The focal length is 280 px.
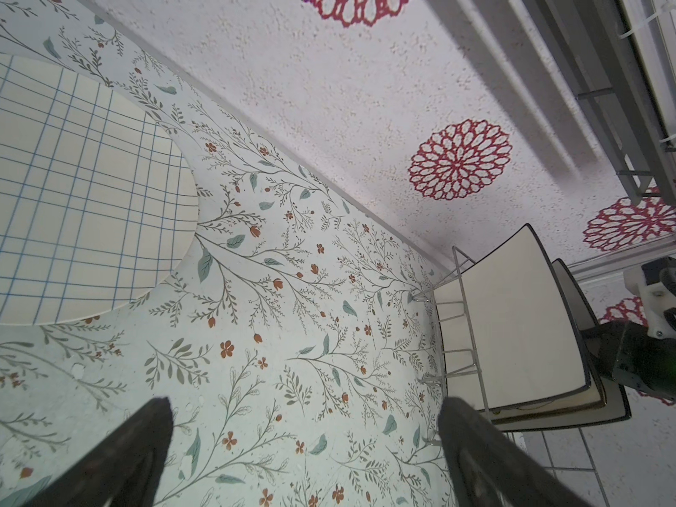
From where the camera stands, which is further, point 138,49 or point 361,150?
point 361,150

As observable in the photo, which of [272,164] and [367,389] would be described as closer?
[367,389]

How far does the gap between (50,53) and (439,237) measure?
0.74 meters

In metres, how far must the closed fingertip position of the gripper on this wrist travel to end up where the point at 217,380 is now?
0.22

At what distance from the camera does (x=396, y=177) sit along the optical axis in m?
0.59

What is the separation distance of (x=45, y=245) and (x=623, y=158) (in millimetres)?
662

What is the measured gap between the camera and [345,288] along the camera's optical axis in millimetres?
460

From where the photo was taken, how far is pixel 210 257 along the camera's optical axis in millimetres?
320

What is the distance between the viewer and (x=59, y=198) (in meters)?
0.23

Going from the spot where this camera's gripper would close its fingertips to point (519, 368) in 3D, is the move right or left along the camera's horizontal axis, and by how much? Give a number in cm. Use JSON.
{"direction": "right", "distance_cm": 24.1}

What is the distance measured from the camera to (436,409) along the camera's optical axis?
50.4 cm

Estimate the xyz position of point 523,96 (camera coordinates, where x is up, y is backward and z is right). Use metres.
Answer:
(0.222, -0.465, 0.278)

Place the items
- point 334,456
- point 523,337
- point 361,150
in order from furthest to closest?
point 361,150
point 523,337
point 334,456

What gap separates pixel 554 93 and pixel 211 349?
0.58 metres

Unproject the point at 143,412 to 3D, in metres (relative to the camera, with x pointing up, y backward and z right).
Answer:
(-0.041, -0.072, -0.053)

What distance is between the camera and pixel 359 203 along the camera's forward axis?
0.63 m

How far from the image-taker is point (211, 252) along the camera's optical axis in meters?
0.32

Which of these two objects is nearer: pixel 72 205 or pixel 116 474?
pixel 116 474

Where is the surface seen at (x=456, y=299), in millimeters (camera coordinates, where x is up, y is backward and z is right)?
(-77, -536, 207)

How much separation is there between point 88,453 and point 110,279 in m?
0.24

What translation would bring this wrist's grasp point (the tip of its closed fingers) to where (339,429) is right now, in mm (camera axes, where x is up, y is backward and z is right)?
(-154, -262, 12)

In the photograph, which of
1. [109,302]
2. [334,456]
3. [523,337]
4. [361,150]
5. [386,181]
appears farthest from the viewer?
[386,181]

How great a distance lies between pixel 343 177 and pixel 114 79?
390 mm

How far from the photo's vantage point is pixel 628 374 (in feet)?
1.17

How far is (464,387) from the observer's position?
0.46m

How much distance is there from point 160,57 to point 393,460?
0.63m

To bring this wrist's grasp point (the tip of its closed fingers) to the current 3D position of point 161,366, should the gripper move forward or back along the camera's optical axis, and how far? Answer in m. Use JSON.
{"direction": "forward", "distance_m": 0.153}
